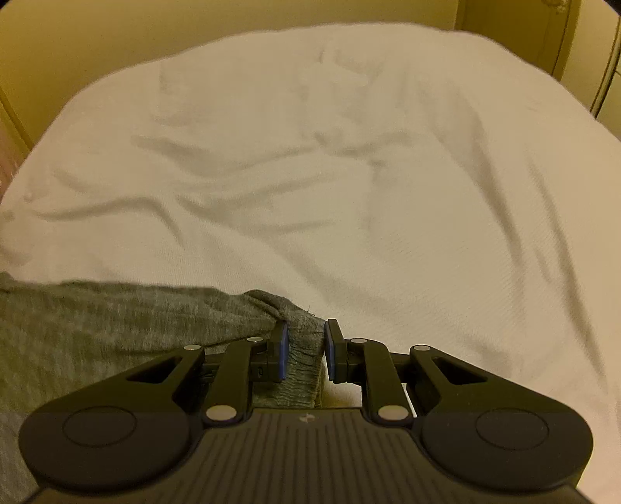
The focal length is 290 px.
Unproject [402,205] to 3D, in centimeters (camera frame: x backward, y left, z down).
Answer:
(-25.7, -8.4, -5.5)

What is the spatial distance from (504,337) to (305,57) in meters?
0.53

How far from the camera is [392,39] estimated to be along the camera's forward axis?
48.8 cm

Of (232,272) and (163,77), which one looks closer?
(232,272)

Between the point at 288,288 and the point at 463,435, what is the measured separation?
0.596 ft

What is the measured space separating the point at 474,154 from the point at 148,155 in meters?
0.40

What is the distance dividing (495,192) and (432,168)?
0.07 meters

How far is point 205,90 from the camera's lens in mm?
395

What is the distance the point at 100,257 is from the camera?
0.23 metres

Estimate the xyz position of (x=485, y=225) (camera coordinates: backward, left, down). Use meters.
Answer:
(-0.242, -0.168, -0.037)

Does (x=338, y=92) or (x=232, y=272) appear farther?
(x=338, y=92)

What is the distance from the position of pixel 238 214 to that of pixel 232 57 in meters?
0.45

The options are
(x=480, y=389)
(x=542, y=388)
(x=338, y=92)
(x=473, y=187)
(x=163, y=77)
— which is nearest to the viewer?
(x=480, y=389)

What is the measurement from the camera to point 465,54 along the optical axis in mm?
473

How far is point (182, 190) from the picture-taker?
0.27 metres

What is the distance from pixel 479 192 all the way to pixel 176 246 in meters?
0.30

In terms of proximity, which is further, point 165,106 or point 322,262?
point 165,106

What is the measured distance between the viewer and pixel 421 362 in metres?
0.08

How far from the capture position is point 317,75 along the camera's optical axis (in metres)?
0.39

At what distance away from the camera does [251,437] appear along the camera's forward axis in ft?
0.16

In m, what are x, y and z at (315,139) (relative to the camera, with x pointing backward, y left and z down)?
(-0.308, -0.004, -0.142)

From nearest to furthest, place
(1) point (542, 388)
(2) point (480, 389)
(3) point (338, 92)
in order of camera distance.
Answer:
1. (2) point (480, 389)
2. (1) point (542, 388)
3. (3) point (338, 92)

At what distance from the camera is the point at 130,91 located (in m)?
0.44
